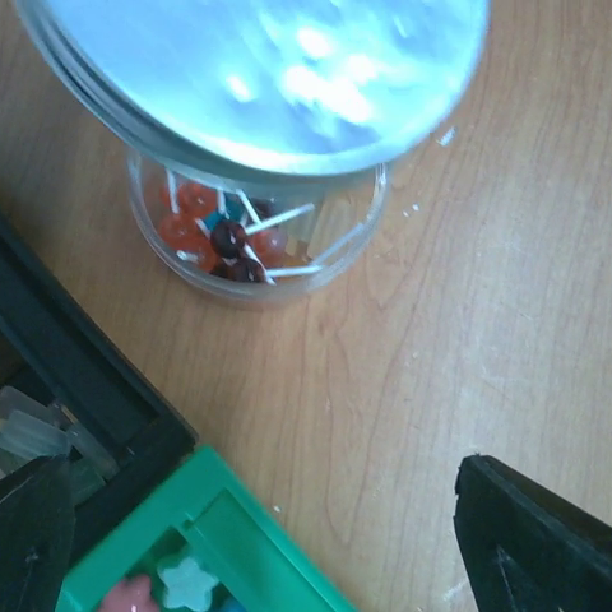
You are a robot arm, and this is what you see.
What advance is still needed to bring the fingertips level with the round metal lid at x=307, y=88? 1.7 cm
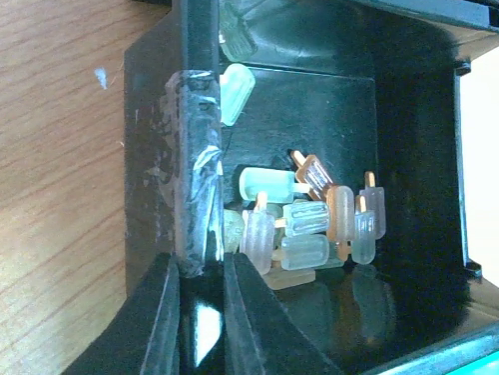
What advance is still needed to bring the fingertips level with the adjoining black bin at x=361, y=57? 10.3 cm
